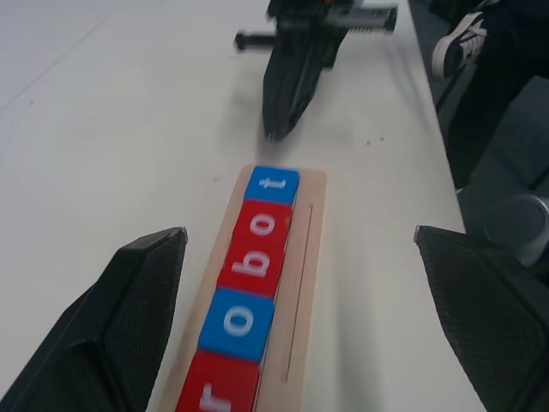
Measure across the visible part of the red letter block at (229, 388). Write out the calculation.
True span ≈ 3.1 cm
Edges: (186, 380), (255, 394)
Span in pixels = sqrt((255 - 186)^2 + (394 - 380)^2) = 70 px
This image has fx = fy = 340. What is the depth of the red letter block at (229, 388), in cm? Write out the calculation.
Distance = focal length * true span / span in pixels = 340 * 3.1 / 70 = 15.1 cm
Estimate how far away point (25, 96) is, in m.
0.33
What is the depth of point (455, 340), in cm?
8.2
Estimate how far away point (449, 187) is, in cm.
22.8
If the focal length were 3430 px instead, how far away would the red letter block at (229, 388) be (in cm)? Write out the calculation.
Distance = focal length * true span / span in pixels = 3430 * 3.1 / 70 = 151.9 cm
